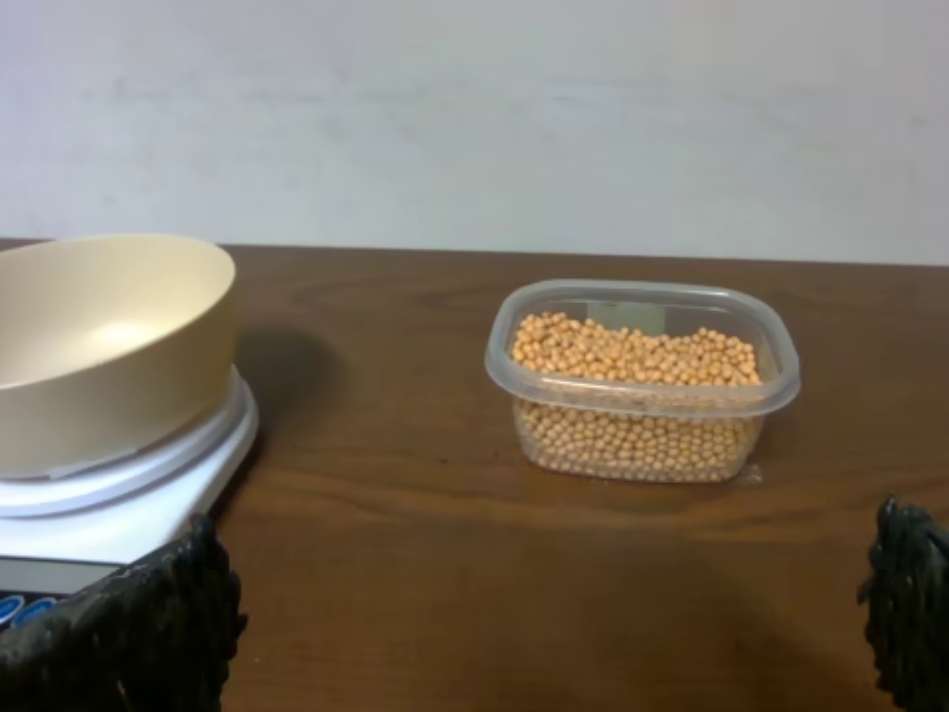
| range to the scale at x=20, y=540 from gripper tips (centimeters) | 30.3 |
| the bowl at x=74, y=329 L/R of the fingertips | left |
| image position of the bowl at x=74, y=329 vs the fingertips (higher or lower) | higher |
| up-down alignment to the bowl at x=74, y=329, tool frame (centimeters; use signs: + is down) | 7.1 |
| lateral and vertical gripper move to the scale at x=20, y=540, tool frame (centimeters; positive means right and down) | [-23.3, 12.3] |
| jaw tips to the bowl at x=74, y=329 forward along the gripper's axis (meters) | 0.272 |
